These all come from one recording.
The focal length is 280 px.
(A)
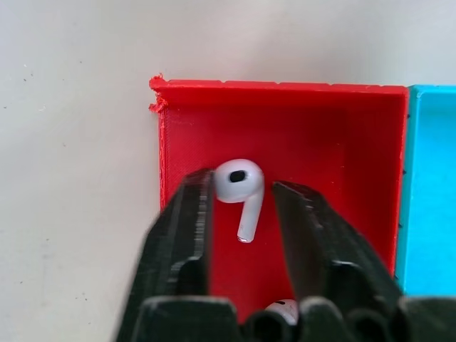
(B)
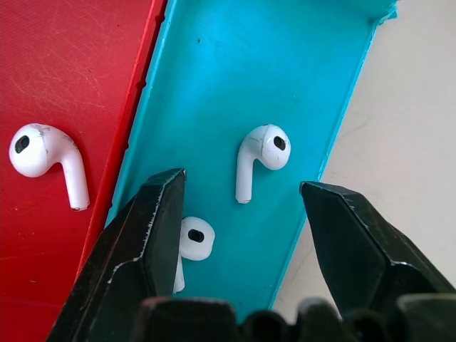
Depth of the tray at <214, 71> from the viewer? 4.2in
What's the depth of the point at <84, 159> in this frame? 4.1in
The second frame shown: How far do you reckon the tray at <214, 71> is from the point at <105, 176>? 2.2in
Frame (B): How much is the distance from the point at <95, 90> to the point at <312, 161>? 3.5in
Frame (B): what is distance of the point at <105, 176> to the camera 3.5in
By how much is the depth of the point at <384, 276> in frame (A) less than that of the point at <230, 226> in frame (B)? 2.0in
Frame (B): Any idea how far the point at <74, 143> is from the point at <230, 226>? 2.6in
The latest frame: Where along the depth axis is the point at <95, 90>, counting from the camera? 4.1in
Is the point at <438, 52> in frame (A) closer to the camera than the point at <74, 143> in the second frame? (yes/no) no
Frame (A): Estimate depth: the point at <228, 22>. 4.4in
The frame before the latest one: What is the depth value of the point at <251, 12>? 4.4in
